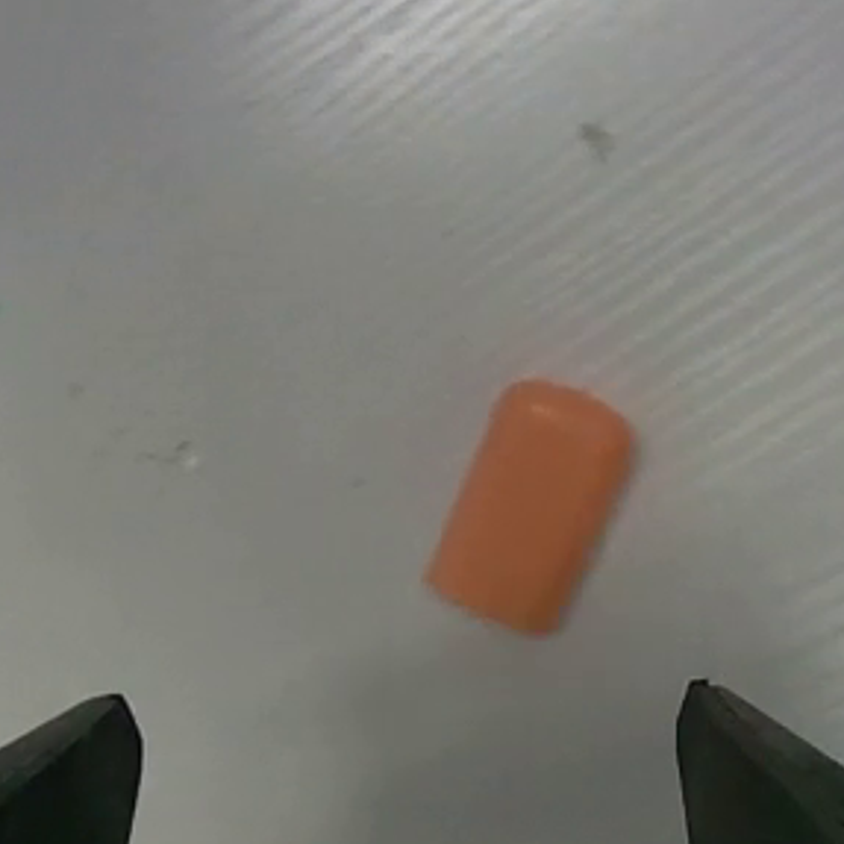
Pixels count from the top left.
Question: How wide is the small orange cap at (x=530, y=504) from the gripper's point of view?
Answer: about 2.6 cm

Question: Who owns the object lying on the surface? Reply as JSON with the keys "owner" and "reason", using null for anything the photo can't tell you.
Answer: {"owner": null, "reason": "The photo doesn't show who owns it."}

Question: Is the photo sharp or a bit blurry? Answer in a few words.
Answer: A bit blurry

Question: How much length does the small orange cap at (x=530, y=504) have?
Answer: about 4.2 cm

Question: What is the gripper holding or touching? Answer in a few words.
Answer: Nothing that can be seen

